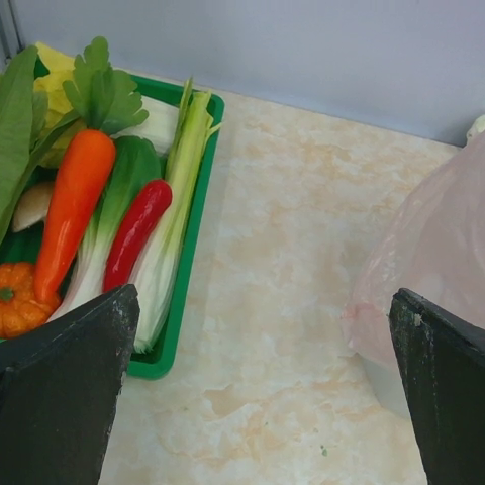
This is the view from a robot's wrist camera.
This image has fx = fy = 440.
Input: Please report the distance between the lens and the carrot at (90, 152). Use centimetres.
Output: 41.5 cm.
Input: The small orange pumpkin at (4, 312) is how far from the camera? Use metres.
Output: 0.363 m.
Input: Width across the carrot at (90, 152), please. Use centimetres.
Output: 3.6 cm.
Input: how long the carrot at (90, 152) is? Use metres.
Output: 0.159 m.
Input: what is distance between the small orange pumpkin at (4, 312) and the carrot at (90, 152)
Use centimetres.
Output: 16.3 cm.
